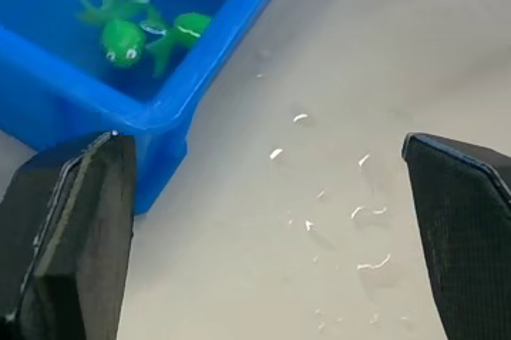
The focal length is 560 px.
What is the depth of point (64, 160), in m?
0.071
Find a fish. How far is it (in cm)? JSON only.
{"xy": [137, 32], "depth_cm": 20.2}
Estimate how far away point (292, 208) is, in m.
0.208
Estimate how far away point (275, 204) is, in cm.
20.7
